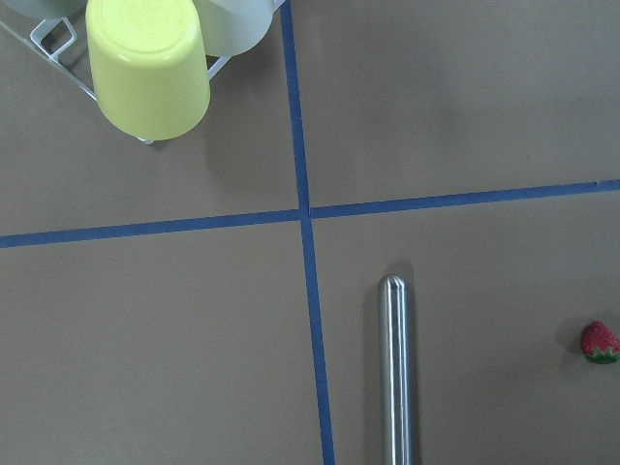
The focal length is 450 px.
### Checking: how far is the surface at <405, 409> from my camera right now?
The surface at <405, 409> is at a depth of 0.382 meters.

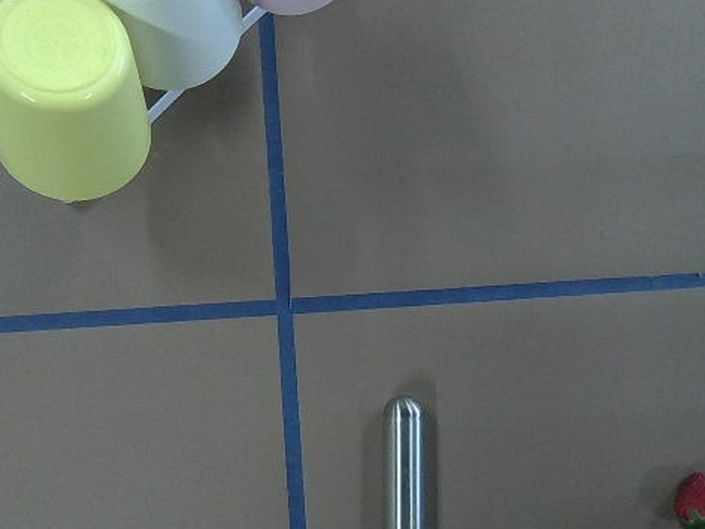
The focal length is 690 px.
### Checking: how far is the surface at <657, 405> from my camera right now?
The surface at <657, 405> is at a depth of 0.437 meters.

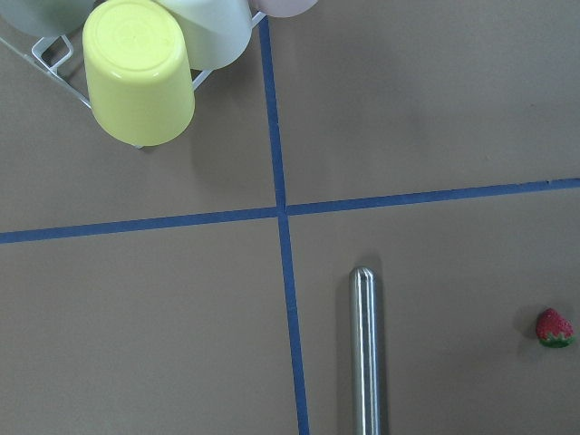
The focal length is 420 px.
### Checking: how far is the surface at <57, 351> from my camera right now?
The surface at <57, 351> is at a depth of 0.388 meters.

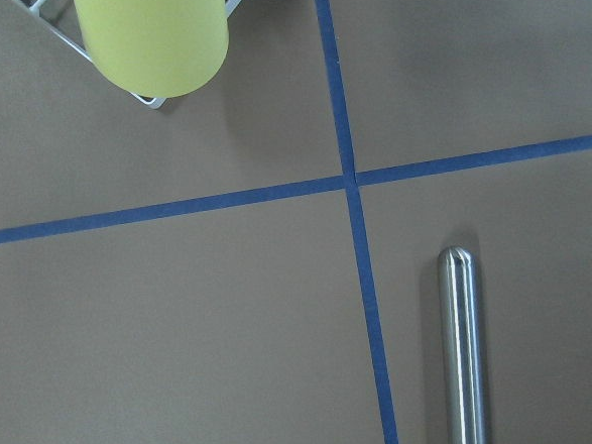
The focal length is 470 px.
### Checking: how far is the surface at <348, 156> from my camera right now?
The surface at <348, 156> is at a depth of 0.333 meters.

